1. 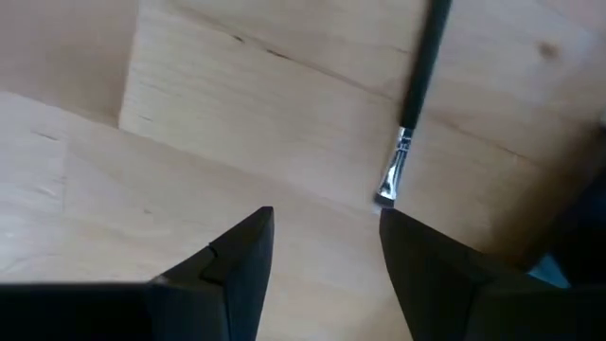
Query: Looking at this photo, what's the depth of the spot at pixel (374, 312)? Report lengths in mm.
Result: 165 mm
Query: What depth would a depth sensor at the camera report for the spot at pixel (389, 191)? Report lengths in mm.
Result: 131 mm
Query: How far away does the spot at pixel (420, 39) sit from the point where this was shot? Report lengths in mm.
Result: 105 mm
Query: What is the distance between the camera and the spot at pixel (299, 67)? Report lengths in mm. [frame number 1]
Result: 107 mm
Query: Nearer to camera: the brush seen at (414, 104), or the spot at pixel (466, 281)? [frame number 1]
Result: the spot at pixel (466, 281)
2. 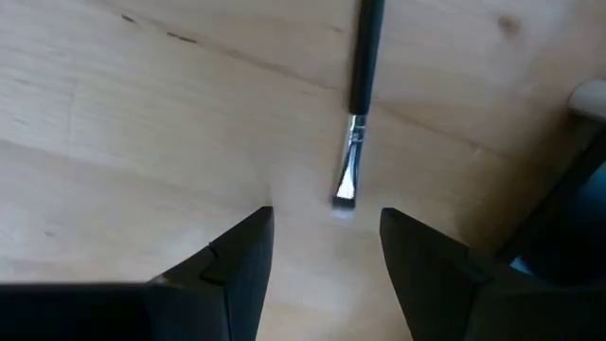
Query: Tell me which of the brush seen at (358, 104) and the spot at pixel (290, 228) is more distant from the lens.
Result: the spot at pixel (290, 228)
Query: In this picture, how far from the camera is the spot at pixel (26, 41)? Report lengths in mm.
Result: 81 mm
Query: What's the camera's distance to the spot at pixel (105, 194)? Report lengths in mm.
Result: 104 mm
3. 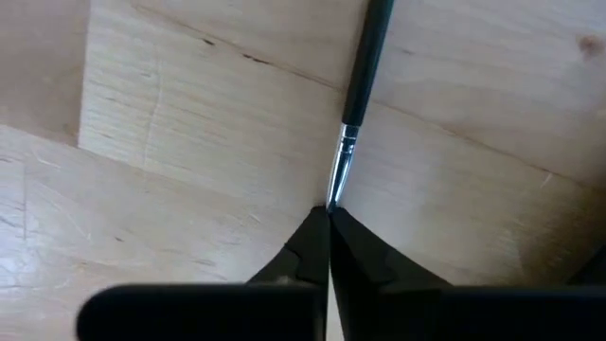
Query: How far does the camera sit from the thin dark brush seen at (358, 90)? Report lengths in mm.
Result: 87 mm
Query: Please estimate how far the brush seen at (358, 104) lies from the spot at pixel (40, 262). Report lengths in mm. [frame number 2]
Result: 129 mm
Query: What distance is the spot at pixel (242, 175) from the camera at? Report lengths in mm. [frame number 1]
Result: 124 mm
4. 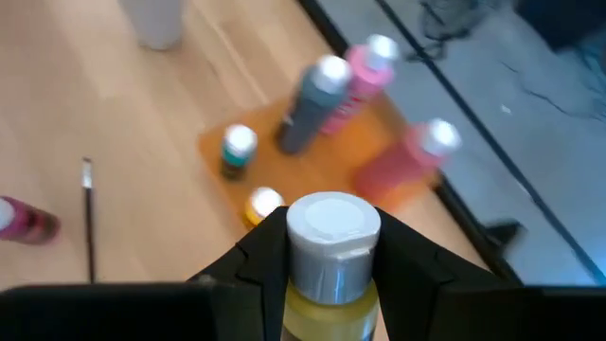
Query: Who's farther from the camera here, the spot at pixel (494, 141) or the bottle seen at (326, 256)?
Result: the spot at pixel (494, 141)
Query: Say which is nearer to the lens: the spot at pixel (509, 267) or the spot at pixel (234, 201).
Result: the spot at pixel (234, 201)
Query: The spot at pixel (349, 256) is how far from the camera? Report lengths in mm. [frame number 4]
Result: 79 mm
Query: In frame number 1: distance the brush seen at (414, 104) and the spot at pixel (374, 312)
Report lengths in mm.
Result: 113 mm
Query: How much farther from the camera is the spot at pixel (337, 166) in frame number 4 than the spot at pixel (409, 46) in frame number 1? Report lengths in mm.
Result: 329 mm
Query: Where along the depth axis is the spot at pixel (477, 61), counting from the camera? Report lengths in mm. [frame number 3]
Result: 87 mm
